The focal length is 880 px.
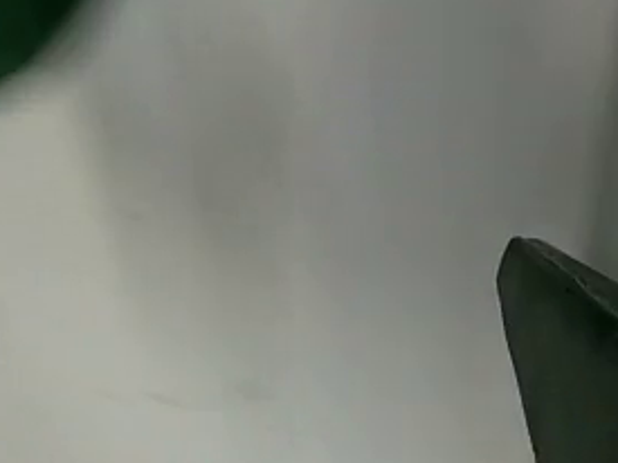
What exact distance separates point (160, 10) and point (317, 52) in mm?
47

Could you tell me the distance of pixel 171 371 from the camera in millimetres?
337

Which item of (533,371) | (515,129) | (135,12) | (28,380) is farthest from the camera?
(28,380)

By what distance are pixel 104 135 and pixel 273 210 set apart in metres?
0.060

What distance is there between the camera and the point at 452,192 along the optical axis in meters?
0.286

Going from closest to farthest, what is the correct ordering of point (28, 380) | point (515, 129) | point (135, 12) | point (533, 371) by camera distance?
point (533, 371)
point (135, 12)
point (515, 129)
point (28, 380)

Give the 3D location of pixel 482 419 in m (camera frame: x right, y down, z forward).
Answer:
(0.068, 0.073, 0.357)

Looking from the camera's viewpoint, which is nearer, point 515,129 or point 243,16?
point 243,16

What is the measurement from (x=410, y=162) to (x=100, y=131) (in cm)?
9.8

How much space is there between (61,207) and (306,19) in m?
0.105

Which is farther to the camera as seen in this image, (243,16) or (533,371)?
(243,16)

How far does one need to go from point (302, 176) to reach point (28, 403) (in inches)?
6.06

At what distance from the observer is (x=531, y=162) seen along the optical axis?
0.280 meters

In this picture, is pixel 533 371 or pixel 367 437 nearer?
pixel 533 371

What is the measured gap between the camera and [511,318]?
0.149m

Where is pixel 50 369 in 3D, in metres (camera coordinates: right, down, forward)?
(-0.099, 0.053, 0.336)

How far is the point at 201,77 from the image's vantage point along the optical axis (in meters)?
0.257

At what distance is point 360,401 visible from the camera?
0.349m

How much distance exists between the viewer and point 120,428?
1.173 ft

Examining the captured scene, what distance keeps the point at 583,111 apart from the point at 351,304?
104 mm

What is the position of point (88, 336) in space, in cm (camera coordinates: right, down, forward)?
(-8.2, 3.8, 32.5)

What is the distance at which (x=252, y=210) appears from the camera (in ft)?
0.949

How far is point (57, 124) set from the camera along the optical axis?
267 mm
